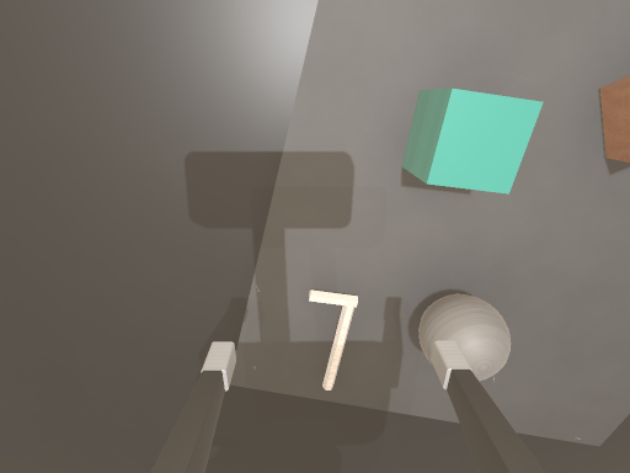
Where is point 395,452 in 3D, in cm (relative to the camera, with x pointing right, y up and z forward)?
(7.3, -19.6, 29.6)

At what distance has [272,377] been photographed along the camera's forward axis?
0.25m

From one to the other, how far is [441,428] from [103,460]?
0.971ft

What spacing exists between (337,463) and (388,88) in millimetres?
314

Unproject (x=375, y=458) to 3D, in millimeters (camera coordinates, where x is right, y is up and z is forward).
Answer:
(56, -204, 298)

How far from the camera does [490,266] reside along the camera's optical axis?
8.66 inches

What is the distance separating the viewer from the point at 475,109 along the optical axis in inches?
5.52

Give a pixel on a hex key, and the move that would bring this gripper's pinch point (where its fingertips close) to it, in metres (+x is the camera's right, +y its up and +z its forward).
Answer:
[341, 330], offset (0.010, -0.016, 0.084)

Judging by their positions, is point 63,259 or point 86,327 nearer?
point 63,259

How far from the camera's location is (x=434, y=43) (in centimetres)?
16.6

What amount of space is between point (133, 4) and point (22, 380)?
10.69 inches

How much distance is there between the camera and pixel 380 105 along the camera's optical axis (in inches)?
6.96

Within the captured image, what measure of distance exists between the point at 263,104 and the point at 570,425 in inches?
14.39

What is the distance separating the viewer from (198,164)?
0.615 ft

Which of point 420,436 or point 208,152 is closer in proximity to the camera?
point 208,152

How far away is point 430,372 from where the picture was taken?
256 mm

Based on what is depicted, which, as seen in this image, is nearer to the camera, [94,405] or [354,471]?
[94,405]

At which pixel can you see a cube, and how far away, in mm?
(469, 138), 145 mm

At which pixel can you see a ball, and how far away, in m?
[469, 331], 0.185 m

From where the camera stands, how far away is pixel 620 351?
0.26m
